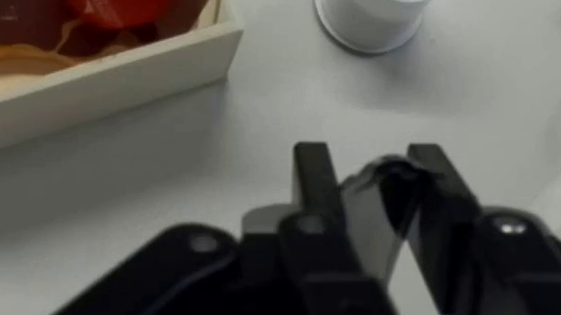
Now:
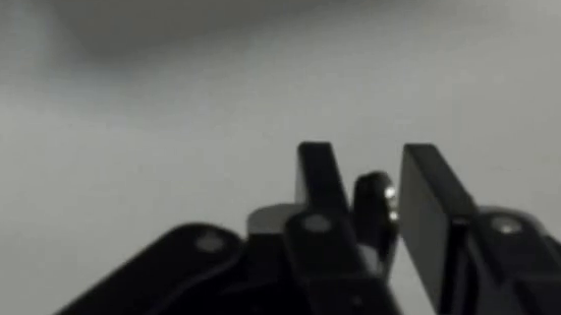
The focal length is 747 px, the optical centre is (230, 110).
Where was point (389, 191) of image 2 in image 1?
moved
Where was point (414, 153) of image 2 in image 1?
on the gripper
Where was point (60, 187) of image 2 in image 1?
out of view
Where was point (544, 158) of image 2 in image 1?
hidden
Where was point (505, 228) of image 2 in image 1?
on the gripper
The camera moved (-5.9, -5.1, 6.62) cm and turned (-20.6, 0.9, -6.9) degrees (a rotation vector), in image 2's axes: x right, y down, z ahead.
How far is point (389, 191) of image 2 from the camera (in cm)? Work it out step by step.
In image 1: it moved, so can't triangulate
Estimated depth: about 16.6 cm
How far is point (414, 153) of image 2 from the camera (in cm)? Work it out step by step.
In image 1: it moves with the camera, so can't triangulate
Estimated depth: about 16.2 cm
